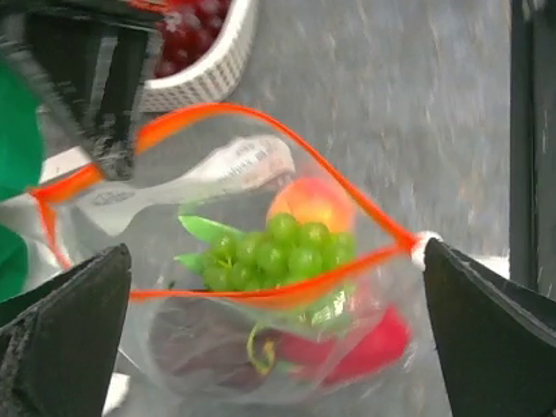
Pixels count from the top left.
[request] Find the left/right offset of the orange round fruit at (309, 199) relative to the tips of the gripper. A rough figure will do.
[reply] 2 cm right.
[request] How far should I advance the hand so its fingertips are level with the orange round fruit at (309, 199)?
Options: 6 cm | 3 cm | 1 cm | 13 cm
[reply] 13 cm
